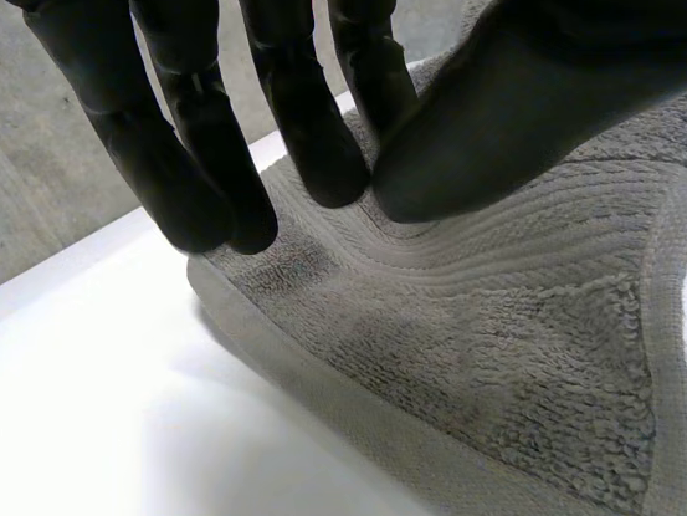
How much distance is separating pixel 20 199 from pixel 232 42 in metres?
0.362

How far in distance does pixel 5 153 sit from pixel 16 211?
2.61 inches

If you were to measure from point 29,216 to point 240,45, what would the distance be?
37.9 centimetres

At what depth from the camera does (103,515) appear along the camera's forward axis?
22.7 centimetres

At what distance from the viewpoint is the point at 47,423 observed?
295 mm

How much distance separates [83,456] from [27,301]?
0.270 m

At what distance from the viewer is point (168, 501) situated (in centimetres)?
22.5

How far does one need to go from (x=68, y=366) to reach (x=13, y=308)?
0.566 ft

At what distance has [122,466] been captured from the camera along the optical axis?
9.84 inches

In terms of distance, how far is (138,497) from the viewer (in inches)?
9.07

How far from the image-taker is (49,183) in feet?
1.888

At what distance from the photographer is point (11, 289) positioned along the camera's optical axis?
1.708 feet

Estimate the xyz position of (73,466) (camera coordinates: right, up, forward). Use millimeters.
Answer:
(-144, -112, 259)

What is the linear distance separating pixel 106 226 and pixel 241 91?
0.284m

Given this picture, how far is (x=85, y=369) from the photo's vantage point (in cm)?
33.4

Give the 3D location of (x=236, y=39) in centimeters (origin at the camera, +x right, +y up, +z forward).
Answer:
(-15.9, 32.5, 71.8)

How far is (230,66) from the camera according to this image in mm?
716

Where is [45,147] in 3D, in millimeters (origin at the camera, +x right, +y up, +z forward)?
(-352, 131, 569)
